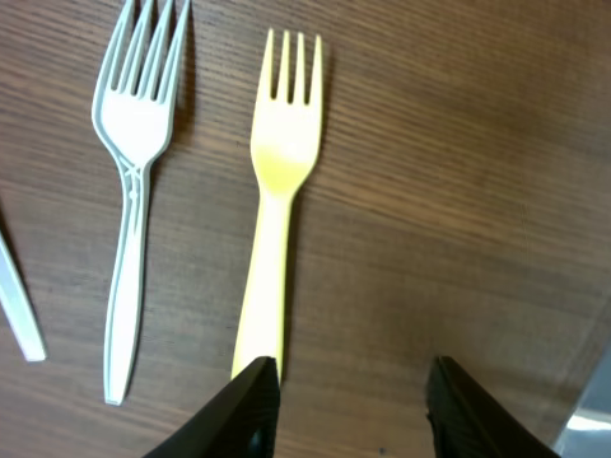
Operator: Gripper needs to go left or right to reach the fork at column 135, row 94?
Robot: left
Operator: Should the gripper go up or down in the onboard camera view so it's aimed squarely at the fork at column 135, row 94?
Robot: up
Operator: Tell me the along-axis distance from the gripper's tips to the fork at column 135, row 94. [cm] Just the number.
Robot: 8.3
